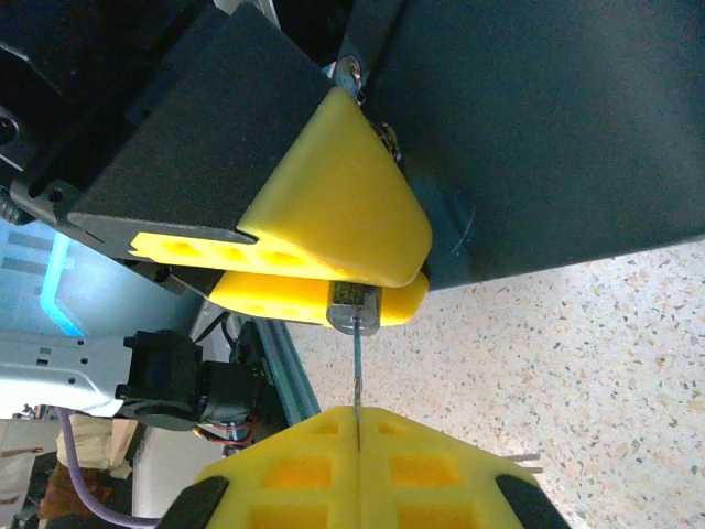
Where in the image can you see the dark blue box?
[530,121]

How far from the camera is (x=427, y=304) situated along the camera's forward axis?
308 millimetres

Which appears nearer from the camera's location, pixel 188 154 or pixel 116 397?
pixel 188 154

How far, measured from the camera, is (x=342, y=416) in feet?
0.274

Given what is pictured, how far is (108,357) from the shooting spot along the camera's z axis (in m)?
0.386

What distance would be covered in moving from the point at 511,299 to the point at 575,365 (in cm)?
5.3

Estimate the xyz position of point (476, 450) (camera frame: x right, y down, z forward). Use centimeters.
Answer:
(2.0, 3.0, 7.0)

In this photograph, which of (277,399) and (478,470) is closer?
(478,470)

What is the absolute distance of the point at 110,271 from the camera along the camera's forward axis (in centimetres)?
68.7

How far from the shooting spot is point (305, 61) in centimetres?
8.6

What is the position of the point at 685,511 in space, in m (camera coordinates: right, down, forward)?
(0.128, 0.094, 0.165)

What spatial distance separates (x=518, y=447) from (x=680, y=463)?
7.3 centimetres

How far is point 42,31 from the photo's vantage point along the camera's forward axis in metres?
0.083

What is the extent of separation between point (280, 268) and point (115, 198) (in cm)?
3.5

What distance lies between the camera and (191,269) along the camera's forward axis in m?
0.132

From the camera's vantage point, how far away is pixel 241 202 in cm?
8.0

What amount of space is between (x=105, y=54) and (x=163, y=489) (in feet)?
2.625

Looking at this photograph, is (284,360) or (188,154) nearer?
(188,154)
